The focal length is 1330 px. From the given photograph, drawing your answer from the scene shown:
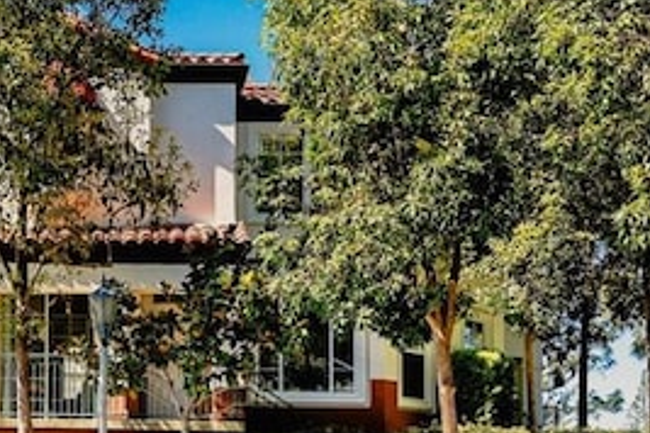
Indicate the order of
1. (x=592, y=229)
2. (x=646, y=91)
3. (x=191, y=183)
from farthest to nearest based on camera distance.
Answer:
1. (x=191, y=183)
2. (x=592, y=229)
3. (x=646, y=91)

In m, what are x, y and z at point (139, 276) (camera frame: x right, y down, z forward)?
(-3.13, 1.01, 22.29)

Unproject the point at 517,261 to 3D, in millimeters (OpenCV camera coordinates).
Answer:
(2272, 544, 16312)

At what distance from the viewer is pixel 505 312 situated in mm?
18568

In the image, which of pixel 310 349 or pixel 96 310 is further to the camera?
pixel 310 349

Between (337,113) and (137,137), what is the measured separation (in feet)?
16.9

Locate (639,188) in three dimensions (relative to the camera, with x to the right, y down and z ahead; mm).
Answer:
(3203, -282, 14261)

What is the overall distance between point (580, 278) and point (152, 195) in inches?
246

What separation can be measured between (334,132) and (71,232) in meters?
4.29

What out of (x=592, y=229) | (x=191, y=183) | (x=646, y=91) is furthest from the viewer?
(x=191, y=183)

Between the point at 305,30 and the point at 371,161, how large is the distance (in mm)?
2023

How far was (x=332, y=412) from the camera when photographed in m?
23.6

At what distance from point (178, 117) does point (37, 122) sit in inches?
226

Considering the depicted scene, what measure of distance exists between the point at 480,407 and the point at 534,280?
925 centimetres

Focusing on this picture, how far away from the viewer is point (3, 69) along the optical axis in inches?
693

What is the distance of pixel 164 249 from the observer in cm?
2218

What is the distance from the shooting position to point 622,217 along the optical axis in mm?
14384

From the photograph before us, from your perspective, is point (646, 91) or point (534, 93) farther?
point (534, 93)

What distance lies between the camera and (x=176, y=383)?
866 inches

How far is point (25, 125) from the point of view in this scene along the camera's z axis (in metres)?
18.0

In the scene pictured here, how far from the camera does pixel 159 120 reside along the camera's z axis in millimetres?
23468

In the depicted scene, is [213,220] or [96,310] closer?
[96,310]

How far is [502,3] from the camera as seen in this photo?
54.3 feet
